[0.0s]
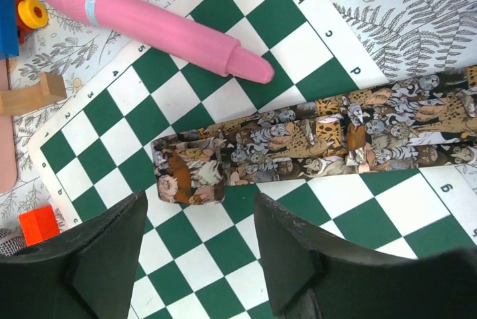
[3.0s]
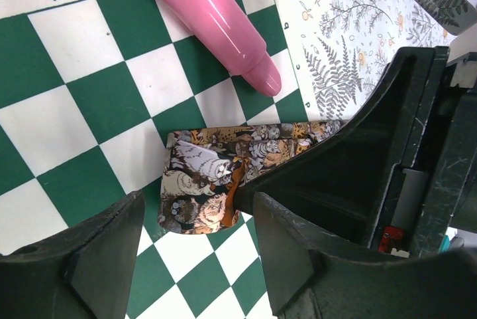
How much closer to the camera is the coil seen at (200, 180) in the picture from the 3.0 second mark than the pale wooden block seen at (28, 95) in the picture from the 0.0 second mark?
151 millimetres
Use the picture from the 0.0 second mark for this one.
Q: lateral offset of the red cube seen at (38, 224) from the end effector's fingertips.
Left: 175 millimetres
